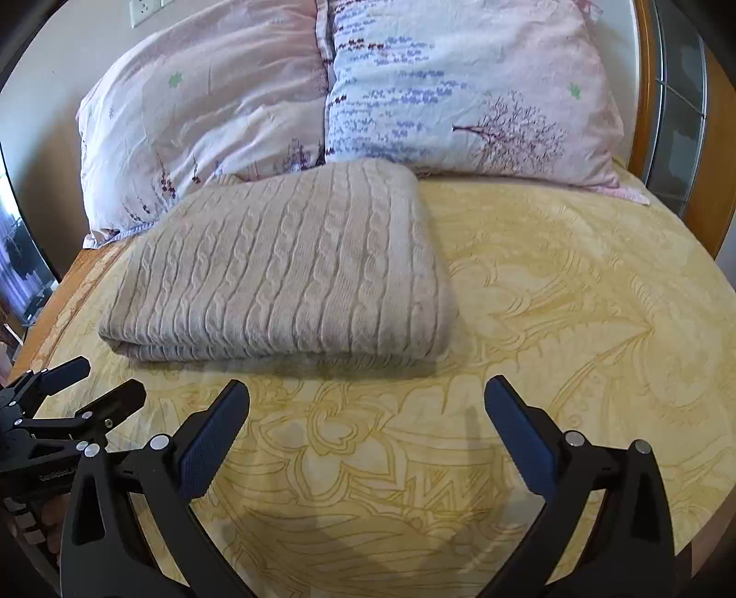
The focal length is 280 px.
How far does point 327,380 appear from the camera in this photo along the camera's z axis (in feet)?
0.48

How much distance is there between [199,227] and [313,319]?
12.5cm

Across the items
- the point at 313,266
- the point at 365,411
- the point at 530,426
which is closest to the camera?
the point at 530,426

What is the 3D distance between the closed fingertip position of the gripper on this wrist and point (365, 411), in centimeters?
1.9

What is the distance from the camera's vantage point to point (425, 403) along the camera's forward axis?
0.429ft

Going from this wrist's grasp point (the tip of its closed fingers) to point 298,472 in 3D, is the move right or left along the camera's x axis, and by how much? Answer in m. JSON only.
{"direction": "left", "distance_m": 0.033}

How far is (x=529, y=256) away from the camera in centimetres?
19.7

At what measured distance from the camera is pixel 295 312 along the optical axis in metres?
0.13

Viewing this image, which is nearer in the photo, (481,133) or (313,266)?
(313,266)

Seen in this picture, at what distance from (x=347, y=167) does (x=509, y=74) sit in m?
0.22

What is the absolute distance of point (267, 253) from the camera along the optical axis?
0.16 m

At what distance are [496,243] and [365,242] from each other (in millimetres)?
119

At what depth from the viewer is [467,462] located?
106mm

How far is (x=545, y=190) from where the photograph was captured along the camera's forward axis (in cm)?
27.1

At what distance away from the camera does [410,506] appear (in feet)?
0.31

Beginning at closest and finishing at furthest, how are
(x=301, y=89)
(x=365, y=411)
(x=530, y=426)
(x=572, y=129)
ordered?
1. (x=530, y=426)
2. (x=365, y=411)
3. (x=572, y=129)
4. (x=301, y=89)

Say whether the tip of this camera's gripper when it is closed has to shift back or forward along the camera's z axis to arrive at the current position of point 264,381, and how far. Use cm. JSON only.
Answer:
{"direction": "forward", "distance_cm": 2.1}

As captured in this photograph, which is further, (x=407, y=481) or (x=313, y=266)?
(x=313, y=266)

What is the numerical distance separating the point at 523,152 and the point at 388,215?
21.4 cm

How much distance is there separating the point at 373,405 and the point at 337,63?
0.38 m

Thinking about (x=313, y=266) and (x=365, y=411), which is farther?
(x=313, y=266)

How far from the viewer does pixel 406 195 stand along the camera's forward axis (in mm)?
184

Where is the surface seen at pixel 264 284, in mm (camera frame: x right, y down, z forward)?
(-57, -8, 149)

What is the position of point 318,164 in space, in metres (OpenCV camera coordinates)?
(-0.063, -0.170, 0.329)

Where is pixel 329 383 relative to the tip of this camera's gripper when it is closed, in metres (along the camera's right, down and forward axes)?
(-0.021, 0.009, 0.017)

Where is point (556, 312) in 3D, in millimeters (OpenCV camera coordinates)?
(124, 9, 157)

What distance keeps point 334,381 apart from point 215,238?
4.88 inches
